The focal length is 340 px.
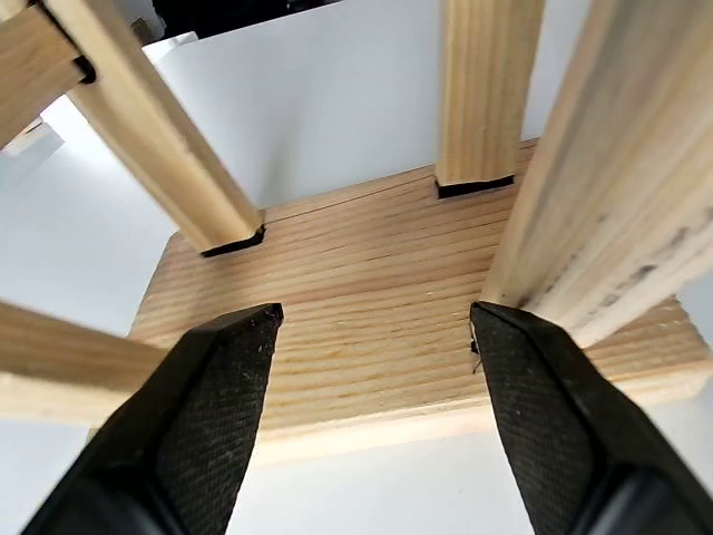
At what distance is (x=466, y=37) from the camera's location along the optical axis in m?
0.146

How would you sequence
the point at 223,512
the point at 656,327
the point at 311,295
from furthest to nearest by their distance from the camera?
the point at 311,295 → the point at 656,327 → the point at 223,512

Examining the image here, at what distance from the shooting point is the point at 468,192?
19.0cm

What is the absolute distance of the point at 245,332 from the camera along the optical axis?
0.257 ft

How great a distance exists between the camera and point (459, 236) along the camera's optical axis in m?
0.169

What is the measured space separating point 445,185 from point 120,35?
0.546 ft

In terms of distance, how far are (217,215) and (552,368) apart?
194mm

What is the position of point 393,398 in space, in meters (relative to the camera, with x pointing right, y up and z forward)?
(0.010, -0.040, 0.122)

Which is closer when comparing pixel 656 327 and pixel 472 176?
pixel 656 327

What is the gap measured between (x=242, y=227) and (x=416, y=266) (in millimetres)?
113

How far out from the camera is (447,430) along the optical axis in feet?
0.415

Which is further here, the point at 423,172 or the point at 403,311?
the point at 423,172

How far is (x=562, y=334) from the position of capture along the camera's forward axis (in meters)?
0.066

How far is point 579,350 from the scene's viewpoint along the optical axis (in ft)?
0.208

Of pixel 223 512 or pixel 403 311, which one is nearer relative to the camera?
pixel 223 512

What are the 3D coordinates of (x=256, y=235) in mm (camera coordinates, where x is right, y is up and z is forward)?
(-69, 33, 212)

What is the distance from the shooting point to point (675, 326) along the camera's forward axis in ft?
0.385

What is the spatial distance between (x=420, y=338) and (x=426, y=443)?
40mm

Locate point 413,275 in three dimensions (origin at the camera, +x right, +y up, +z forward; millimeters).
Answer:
(23, 6, 158)

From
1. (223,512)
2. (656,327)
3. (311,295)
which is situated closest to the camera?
(223,512)

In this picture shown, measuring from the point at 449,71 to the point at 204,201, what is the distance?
14.5 cm

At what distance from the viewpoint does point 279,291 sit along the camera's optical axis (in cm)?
17.8

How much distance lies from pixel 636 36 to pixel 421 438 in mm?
128
